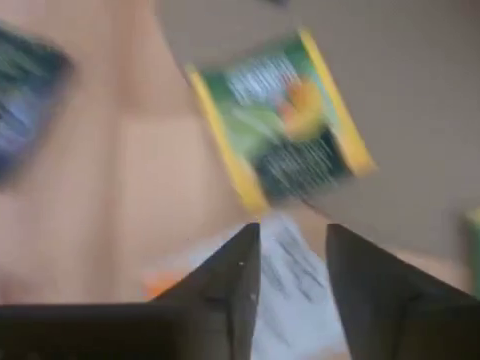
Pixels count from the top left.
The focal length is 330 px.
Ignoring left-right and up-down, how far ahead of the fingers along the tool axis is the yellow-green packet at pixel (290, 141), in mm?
approx. 58 mm
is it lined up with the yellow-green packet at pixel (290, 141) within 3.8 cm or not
yes
